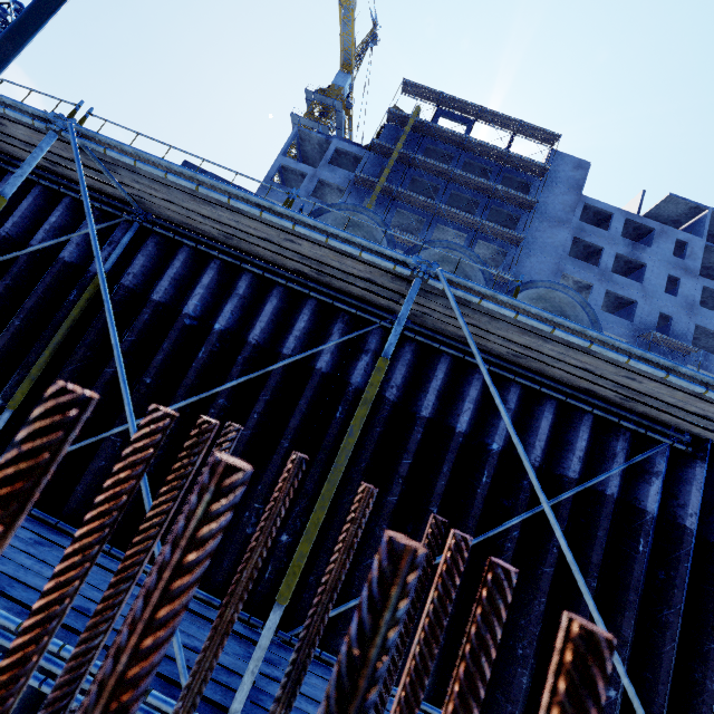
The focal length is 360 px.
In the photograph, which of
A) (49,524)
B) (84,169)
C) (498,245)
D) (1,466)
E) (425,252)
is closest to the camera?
(1,466)

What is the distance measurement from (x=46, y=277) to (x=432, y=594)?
6450 millimetres

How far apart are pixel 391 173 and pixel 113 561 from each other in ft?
120

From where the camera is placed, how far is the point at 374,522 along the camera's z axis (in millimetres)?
4336

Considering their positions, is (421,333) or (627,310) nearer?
(421,333)

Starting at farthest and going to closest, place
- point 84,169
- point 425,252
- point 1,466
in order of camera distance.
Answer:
point 425,252, point 84,169, point 1,466

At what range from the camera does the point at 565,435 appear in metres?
4.73

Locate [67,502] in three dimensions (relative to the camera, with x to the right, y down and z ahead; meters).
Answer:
(-3.46, 1.74, 4.26)

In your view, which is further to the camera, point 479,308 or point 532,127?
point 532,127

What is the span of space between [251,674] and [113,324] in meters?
2.93

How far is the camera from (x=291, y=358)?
470 cm

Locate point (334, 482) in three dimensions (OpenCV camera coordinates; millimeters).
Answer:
(-182, 999, 2842)

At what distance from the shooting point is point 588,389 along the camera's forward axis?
4496 millimetres

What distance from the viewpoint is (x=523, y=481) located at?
176 inches

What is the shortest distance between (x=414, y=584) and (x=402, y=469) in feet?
14.5

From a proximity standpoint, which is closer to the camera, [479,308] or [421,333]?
[479,308]

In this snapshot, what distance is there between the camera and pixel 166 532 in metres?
4.30

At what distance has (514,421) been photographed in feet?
15.6

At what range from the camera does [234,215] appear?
410 cm

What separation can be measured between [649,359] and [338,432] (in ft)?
10.9

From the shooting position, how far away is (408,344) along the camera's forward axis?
4879mm

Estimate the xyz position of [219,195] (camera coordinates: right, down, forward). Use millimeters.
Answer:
(-1349, -1578, 3494)

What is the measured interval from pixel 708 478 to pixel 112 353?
8.11 metres
